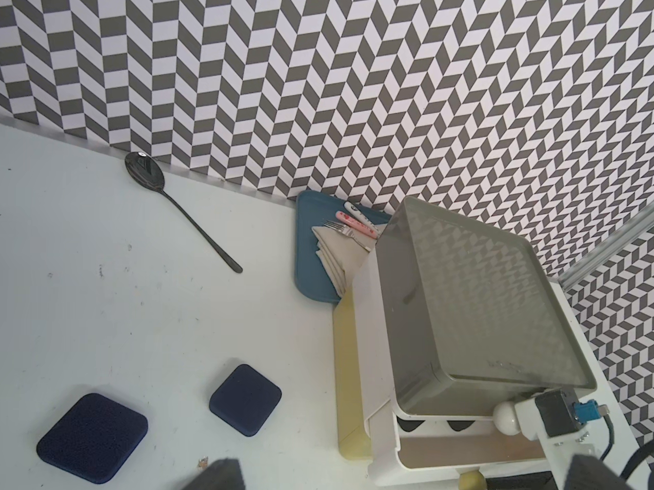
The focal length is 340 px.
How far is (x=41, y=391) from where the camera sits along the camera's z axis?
13.88 inches

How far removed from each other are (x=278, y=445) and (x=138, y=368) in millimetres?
163

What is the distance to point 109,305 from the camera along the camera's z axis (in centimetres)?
41.8

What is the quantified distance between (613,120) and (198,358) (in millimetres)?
750

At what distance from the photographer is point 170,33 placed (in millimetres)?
462

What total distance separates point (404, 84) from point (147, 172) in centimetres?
37.3

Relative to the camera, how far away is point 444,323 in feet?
0.945

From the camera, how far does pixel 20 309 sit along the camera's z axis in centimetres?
38.9

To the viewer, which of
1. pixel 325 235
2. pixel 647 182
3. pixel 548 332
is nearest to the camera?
pixel 548 332

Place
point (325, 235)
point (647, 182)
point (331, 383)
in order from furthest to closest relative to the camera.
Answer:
point (647, 182), point (325, 235), point (331, 383)

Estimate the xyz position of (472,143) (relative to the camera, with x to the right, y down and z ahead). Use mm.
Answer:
(259, -166, 582)

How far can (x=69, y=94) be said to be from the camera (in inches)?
20.09

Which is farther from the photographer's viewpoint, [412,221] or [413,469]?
[412,221]

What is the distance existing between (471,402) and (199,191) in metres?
0.455

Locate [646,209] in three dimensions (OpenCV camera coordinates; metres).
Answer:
(0.765, -0.085, 0.713)

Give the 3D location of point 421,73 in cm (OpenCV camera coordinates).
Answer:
(14.2, -23.1, 50.0)

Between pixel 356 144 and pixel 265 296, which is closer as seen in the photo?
pixel 265 296

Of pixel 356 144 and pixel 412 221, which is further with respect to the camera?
pixel 356 144

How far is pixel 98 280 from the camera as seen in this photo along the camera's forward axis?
432 millimetres

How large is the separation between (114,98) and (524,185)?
68.5 centimetres

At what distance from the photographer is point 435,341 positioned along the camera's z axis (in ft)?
0.894

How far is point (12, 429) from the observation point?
331 mm

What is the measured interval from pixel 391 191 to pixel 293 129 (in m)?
0.206
